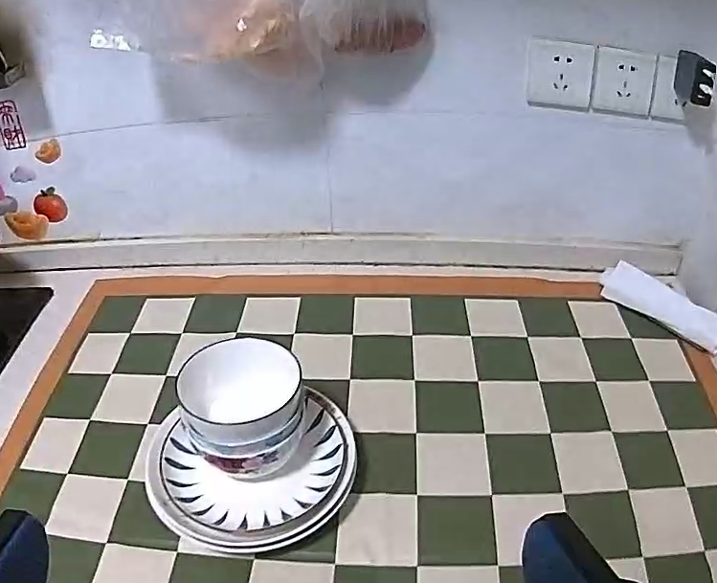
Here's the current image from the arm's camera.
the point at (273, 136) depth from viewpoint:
0.775 m
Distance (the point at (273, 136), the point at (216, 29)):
0.219 m
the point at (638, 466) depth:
0.571 m
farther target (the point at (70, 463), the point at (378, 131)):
The point at (378, 131)
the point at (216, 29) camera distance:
0.570 m
